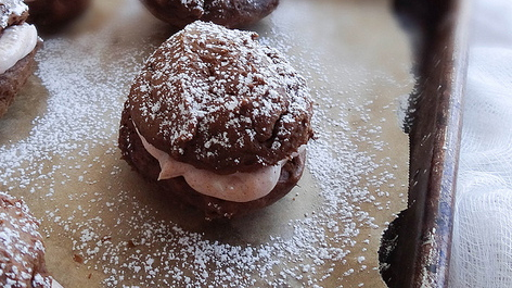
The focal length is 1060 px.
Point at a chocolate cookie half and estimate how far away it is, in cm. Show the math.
Position in the image: (217, 120)
Edges: (148, 61), (293, 185)
Size in pixels = √((293 - 148)² + (185 - 61)²) = 191 px
Actual size ≈ 6.0 cm
Depth = focal length · actual size / size in pixels = 1060 · 6.0 / 191 = 33.3 cm
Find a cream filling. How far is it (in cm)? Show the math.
Position in the image: (217, 180)
Edges: (143, 146), (272, 188)
Size in pixels = √((272 - 143)² + (188 - 146)²) = 136 px
Actual size ≈ 4.3 cm
Depth = focal length · actual size / size in pixels = 1060 · 4.3 / 136 = 33.5 cm
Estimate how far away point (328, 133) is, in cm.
37.4
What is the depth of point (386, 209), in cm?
34.7
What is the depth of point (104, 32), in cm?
42.0
